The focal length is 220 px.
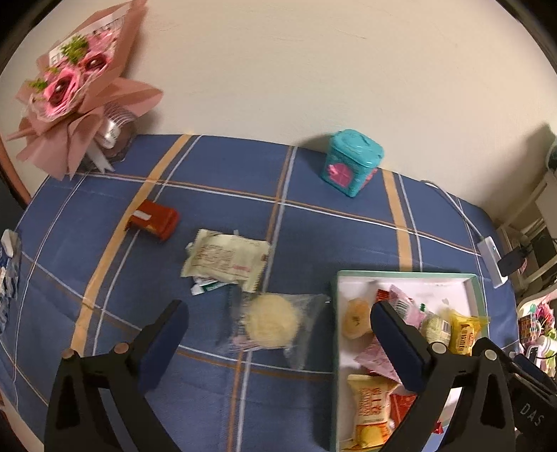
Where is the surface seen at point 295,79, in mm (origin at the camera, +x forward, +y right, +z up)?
(316, 29, 256)

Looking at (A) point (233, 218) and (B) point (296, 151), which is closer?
(A) point (233, 218)

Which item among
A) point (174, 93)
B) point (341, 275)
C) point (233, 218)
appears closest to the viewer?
point (341, 275)

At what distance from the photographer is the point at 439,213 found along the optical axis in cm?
37.5

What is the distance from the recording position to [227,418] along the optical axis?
0.157m

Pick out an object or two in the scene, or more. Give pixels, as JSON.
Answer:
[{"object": "clear-wrapped round cake", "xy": [271, 324]}]

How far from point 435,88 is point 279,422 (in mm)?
557

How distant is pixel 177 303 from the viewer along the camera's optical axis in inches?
3.73

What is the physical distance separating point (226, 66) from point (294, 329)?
41.7cm

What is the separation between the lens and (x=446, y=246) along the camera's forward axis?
32.4cm

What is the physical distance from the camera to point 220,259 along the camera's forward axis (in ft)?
0.722

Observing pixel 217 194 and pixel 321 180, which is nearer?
pixel 217 194

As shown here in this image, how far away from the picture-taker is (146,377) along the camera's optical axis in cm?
5.4

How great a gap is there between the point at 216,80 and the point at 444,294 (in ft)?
1.789

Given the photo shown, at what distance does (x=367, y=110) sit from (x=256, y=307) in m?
0.373

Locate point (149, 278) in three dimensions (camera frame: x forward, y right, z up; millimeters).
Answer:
(238, -165, -65)

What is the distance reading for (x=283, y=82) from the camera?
1.057 feet

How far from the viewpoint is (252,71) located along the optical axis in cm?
31.1
